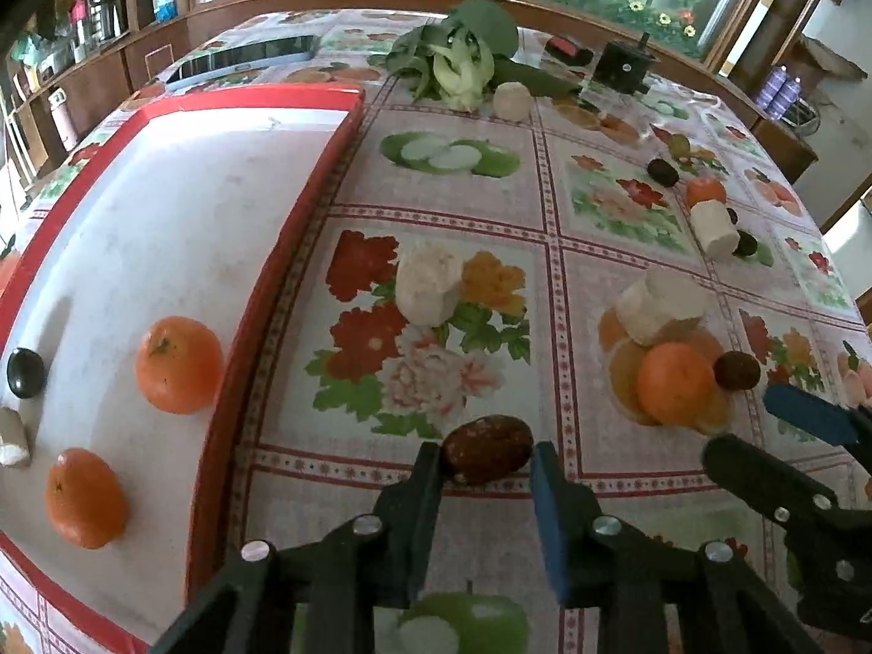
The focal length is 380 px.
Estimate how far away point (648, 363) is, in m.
0.143
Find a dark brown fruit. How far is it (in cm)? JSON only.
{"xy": [485, 449], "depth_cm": 11.2}
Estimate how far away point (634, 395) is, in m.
0.157
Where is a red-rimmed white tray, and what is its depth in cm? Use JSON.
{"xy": [189, 214], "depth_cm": 14.5}
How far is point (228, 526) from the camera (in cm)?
9.7
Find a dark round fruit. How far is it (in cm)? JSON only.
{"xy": [737, 371], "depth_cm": 16.3}
